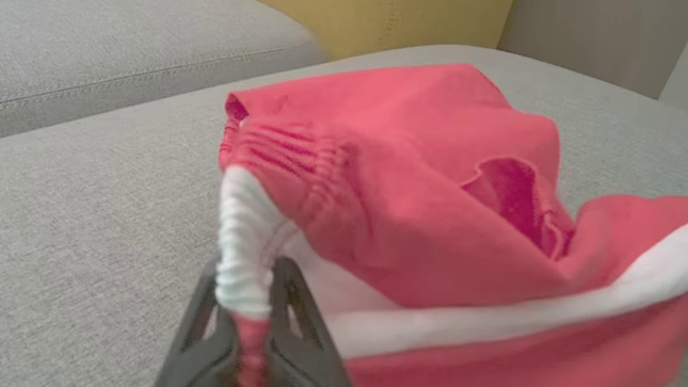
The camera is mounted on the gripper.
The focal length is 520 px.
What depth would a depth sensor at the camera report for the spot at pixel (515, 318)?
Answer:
13.2 cm.
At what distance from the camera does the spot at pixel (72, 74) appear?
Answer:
46.6 cm.
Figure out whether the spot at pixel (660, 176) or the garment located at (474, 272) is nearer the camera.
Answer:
The garment located at (474, 272).
